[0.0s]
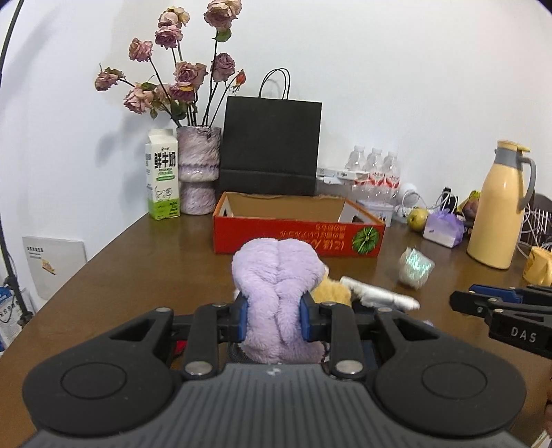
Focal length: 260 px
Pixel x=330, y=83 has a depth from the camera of 69 centimetres.
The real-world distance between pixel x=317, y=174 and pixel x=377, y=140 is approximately 26 centimetres.
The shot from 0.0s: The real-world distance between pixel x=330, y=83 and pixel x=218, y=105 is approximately 35 centimetres.
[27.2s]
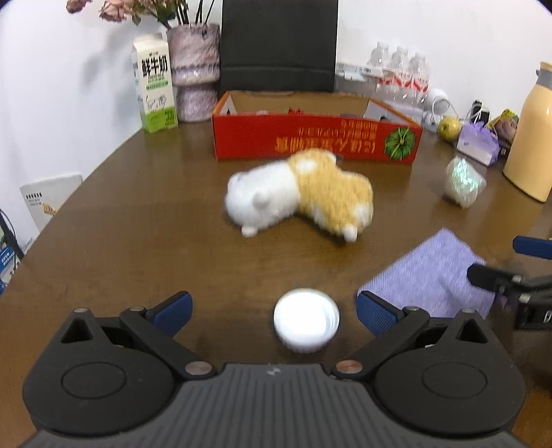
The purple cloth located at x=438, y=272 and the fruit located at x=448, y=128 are 52 centimetres apart.
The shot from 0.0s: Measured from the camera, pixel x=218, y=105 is 69 centimetres away.
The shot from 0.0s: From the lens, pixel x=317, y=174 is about 69 centimetres away.
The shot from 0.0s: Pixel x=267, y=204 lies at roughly 66 centimetres from the camera.
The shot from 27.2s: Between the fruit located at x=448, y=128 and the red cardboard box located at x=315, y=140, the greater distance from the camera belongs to the fruit.
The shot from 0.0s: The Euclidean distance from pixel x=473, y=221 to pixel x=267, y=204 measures 78 centimetres.
